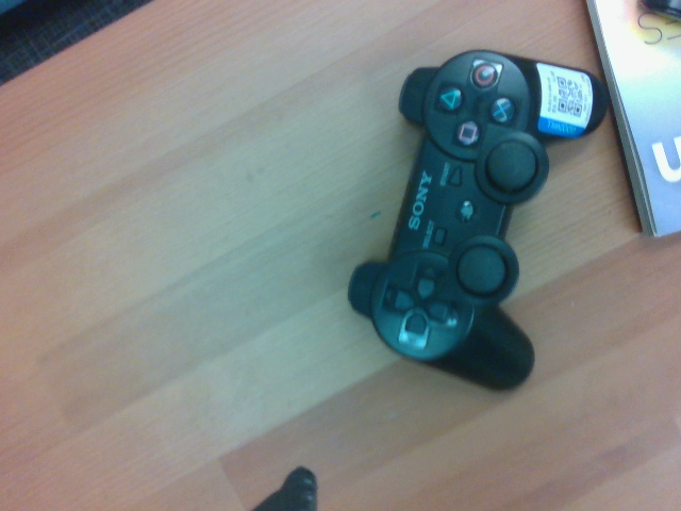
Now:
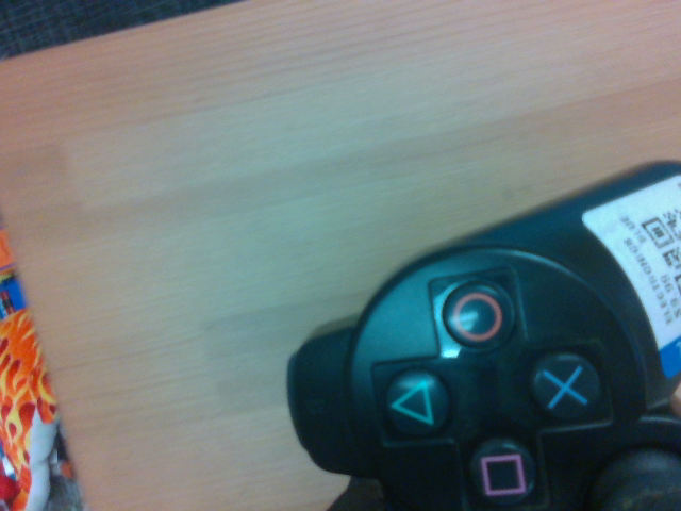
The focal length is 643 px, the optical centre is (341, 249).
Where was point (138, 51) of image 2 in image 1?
out of view
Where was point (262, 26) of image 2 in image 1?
out of view
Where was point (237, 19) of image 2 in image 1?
out of view
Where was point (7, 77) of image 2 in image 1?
out of view
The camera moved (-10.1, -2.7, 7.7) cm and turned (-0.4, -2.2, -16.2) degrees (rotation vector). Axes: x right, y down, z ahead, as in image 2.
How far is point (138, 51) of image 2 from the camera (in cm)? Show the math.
In image 1: out of view, so can't triangulate
Depth: about 25.0 cm
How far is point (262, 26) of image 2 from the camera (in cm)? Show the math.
In image 1: out of view, so can't triangulate
Depth: about 24.6 cm
